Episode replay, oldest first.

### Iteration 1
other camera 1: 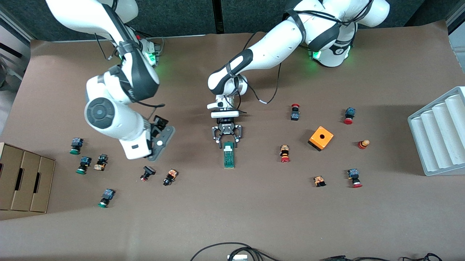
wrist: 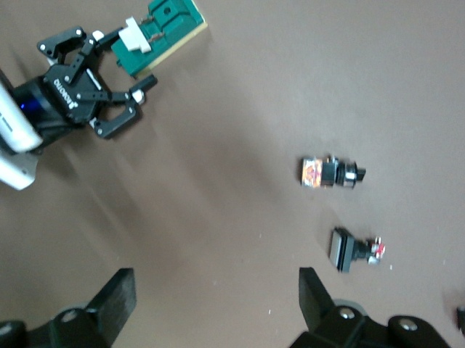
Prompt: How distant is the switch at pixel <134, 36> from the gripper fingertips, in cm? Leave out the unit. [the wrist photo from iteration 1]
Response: 30.0


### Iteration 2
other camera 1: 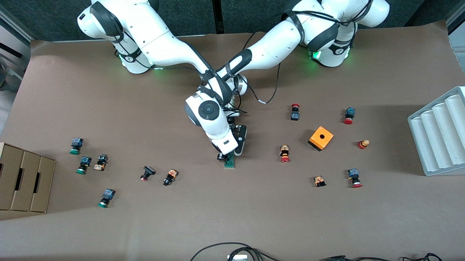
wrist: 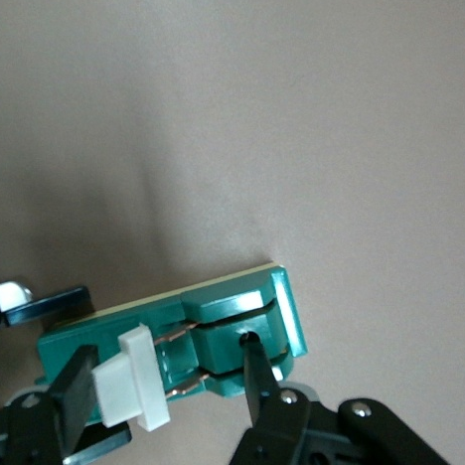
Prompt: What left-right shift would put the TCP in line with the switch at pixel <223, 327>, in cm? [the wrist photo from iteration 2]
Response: right: 2.2

